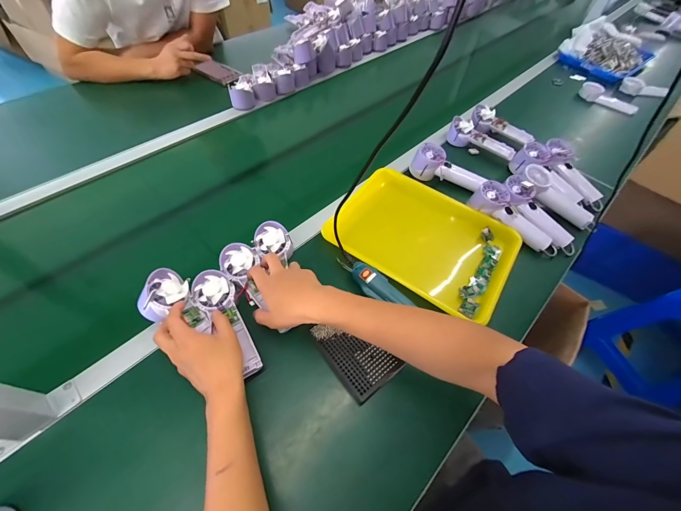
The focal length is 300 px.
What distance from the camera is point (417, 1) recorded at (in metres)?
1.11

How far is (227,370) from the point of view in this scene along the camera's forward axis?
15.01 inches

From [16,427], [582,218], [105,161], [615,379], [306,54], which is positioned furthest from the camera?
[615,379]

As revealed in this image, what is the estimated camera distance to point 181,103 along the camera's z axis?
3.162ft

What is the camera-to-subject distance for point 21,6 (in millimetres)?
1611

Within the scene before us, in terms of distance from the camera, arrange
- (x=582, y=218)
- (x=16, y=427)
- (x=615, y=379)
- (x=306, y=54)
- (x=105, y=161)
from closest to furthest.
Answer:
(x=16, y=427) → (x=582, y=218) → (x=105, y=161) → (x=306, y=54) → (x=615, y=379)

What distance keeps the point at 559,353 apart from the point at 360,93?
3.598ft

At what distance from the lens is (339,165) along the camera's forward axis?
3.228 feet

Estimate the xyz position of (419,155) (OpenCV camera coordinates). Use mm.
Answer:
(177, -225, 680)

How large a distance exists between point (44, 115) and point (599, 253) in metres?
2.10

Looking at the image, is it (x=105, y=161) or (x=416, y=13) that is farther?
(x=416, y=13)

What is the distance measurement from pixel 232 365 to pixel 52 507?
266 millimetres

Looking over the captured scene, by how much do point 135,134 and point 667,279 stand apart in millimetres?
2080

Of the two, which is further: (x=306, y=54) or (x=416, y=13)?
(x=416, y=13)

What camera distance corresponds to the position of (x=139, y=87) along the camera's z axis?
0.91 meters

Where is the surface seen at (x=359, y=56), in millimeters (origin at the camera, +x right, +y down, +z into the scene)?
(64, -663, 1007)

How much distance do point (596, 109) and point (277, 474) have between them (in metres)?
1.32

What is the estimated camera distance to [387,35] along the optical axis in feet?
3.44

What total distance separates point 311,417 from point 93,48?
1.07 metres

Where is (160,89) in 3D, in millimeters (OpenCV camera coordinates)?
(-552, -510, 924)

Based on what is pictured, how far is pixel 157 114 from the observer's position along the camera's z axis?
0.98 meters

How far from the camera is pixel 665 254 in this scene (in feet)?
3.78

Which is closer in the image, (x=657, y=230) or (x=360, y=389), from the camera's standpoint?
(x=360, y=389)
